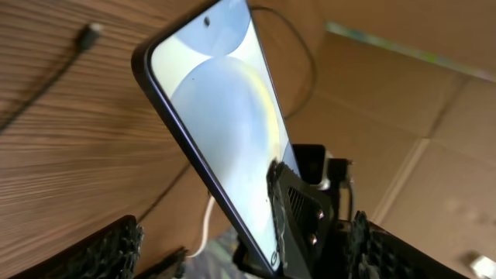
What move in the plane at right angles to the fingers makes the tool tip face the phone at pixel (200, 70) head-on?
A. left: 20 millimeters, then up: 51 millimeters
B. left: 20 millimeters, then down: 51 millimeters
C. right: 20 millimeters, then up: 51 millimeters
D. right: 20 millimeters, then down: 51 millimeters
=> A
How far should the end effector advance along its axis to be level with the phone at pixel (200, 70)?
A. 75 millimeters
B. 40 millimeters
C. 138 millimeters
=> B
